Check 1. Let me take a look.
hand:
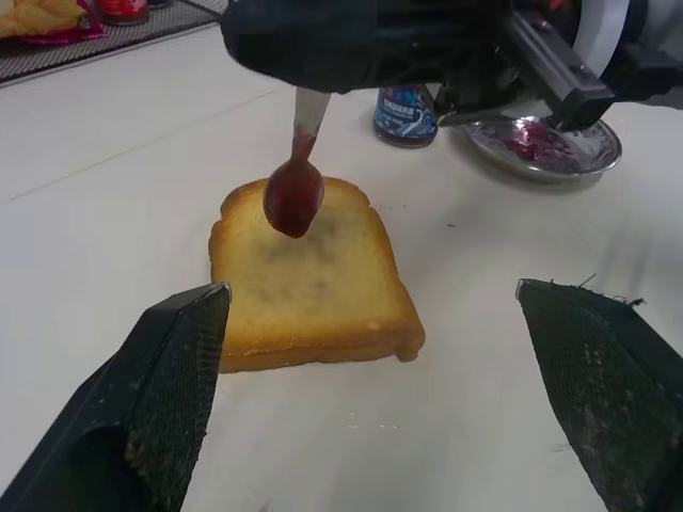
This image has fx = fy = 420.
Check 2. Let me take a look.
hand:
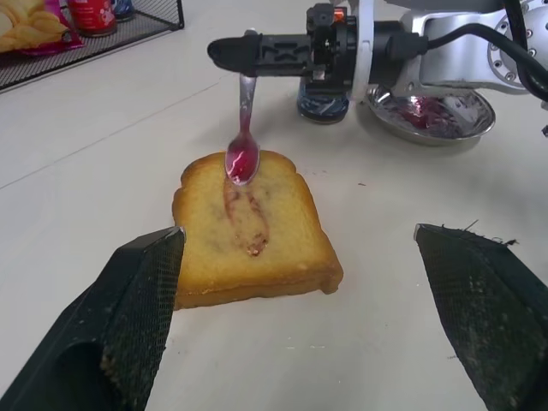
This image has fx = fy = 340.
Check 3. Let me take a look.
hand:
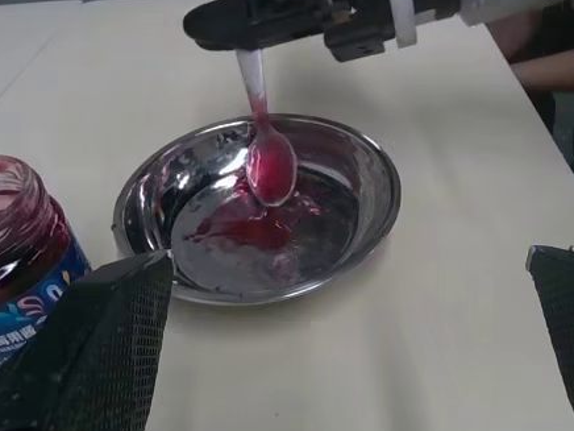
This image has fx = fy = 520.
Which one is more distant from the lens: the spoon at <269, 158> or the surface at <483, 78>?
Comparing the surface at <483, 78> and the spoon at <269, 158>, the more distant object is the surface at <483, 78>.

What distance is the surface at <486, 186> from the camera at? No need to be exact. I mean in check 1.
From the look of it, the surface at <486, 186> is 0.33 meters from the camera.

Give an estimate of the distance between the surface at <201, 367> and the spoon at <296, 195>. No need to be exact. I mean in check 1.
Between the surface at <201, 367> and the spoon at <296, 195>, the distance is 0.11 meters.

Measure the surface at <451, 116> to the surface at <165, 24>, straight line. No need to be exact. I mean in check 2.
distance from the surface at <451, 116> to the surface at <165, 24> is roughly 0.43 meters

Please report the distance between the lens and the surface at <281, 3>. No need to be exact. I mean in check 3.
The camera depth at the surface at <281, 3> is 0.25 meters.

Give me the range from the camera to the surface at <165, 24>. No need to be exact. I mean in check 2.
From where the picture was taken, the surface at <165, 24> is about 0.52 meters away.

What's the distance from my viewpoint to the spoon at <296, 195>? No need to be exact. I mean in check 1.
The spoon at <296, 195> appears at a camera distance of 0.18 meters.

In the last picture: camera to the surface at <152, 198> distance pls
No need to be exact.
The z-distance from the camera to the surface at <152, 198> is 0.27 meters.

